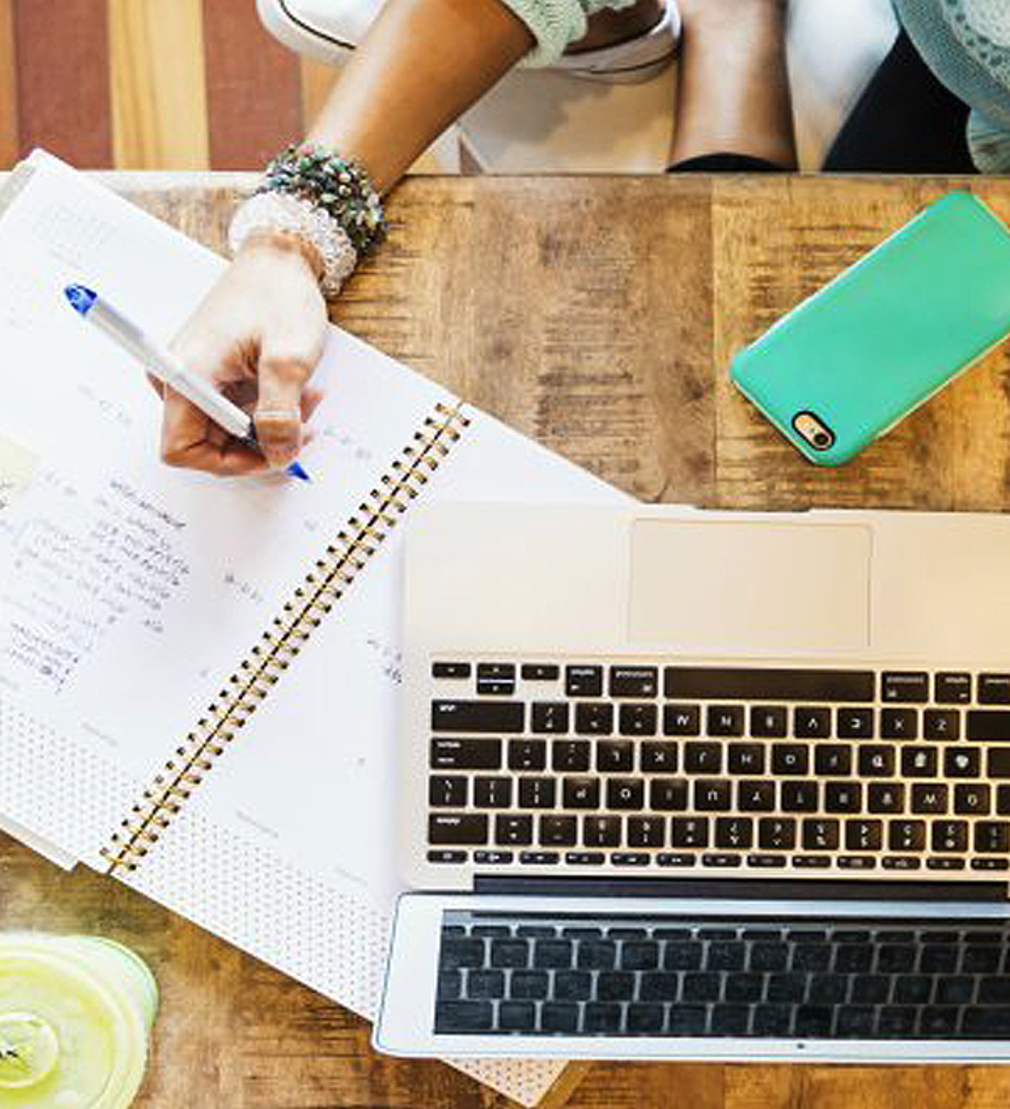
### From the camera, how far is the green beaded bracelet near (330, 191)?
111.8 cm.

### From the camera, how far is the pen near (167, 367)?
105.0 cm.

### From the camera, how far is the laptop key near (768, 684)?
109.0 cm.

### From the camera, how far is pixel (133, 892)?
111.8 cm.

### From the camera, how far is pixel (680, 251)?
113.7 cm.

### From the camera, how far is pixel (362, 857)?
110.8 cm.

